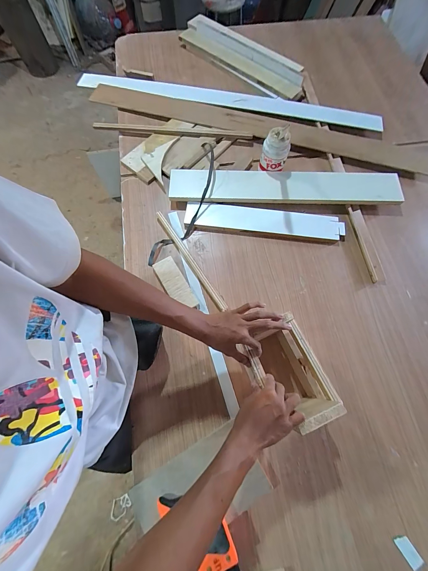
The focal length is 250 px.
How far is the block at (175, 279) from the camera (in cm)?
68.5
